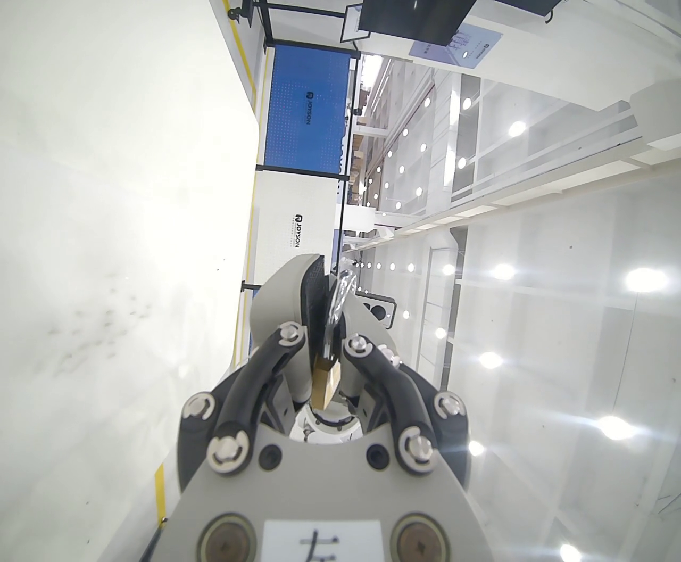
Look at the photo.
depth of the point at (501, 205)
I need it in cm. approx. 418.3 centimetres
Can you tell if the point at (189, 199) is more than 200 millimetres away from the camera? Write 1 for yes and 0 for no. 1
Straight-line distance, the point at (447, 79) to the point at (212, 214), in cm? approx. 610.7 centimetres
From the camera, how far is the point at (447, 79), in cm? approx. 460.3 centimetres
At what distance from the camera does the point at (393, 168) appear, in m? approx. 6.499 metres
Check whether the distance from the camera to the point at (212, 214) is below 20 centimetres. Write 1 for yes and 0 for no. 0
